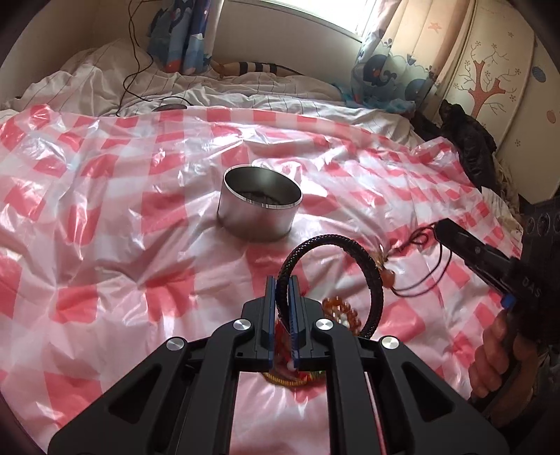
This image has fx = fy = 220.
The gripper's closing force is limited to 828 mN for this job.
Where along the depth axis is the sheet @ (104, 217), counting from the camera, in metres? 0.184 m
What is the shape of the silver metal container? The silver metal container is cylindrical.
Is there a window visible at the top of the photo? Yes, there is.
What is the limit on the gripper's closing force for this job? 828 mN
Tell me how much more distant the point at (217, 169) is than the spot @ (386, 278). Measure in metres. 0.051 m
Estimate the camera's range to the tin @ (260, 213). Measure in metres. 0.224 m
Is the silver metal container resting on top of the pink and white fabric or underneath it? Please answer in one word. On
